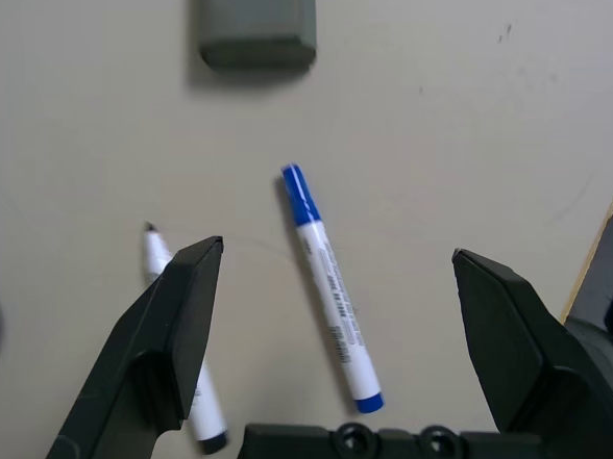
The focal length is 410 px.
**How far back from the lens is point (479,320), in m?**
Looks like 0.106 meters.

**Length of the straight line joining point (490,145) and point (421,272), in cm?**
About 8.4 centimeters apart.

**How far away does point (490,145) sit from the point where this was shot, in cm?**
About 23.6 centimeters.

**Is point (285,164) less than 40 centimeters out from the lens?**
Yes.

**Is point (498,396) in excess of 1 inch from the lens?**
Yes.

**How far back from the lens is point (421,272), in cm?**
About 22.8 centimeters.

